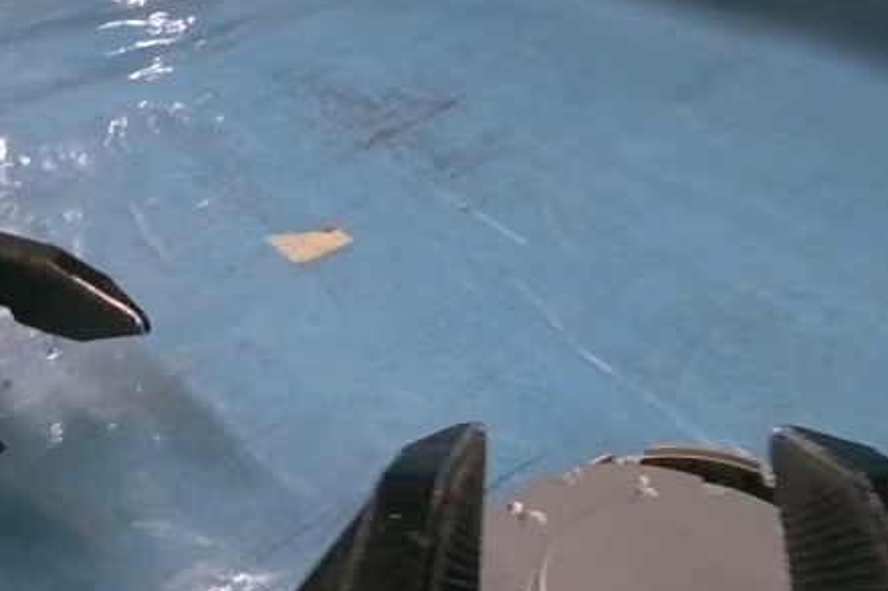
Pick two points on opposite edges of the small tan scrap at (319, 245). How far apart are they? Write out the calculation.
True span ≈ 3.1 cm
Opposite edges: (278, 249), (352, 242)
Apparent span = √((352 - 278)² + (249 - 242)²) = 74 px
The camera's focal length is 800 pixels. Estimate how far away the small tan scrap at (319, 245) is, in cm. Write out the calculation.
Distance = focal length · true span / apparent span = 800 · 3.1 / 74 = 33.5 cm
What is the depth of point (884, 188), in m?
0.346
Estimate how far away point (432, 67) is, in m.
0.457
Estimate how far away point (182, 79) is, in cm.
45.7
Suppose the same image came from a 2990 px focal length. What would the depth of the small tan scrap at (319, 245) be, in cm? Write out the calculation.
Distance = focal length · true span / apparent span = 2990 · 3.1 / 74 = 125.3 cm
